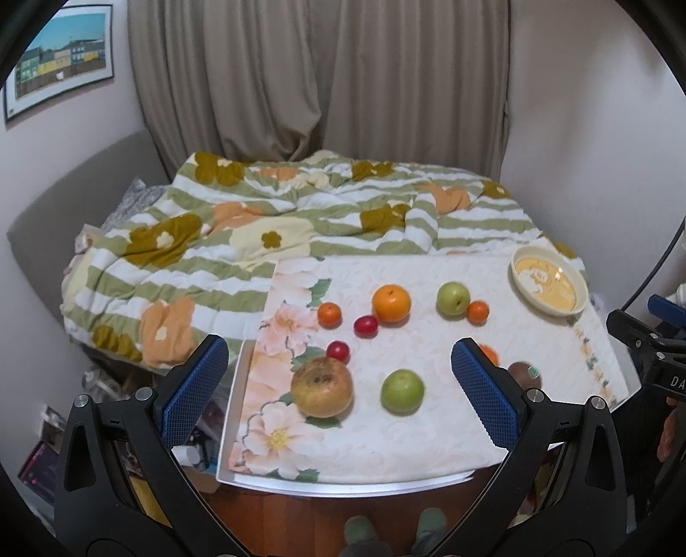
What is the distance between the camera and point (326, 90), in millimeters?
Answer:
Somewhere near 1203 millimeters.
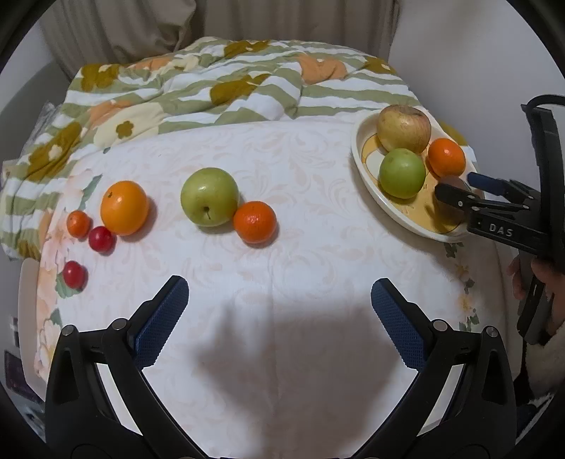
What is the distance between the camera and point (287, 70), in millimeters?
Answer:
Somewhere near 607 millimeters.
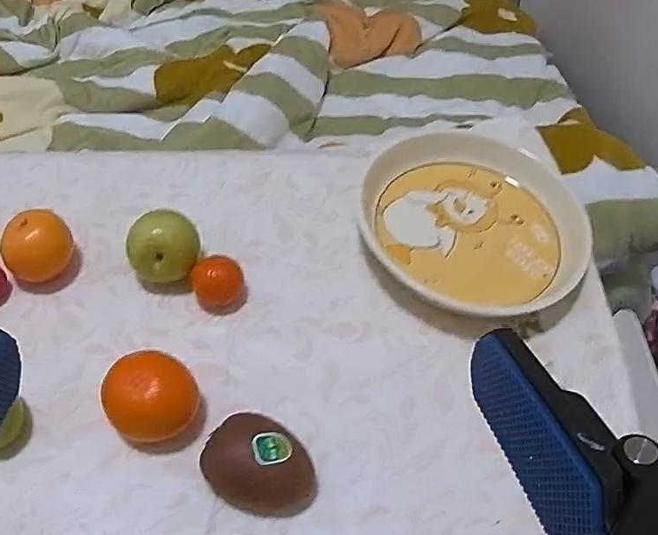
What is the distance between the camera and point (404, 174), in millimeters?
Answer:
Somewhere near 472 millimeters.
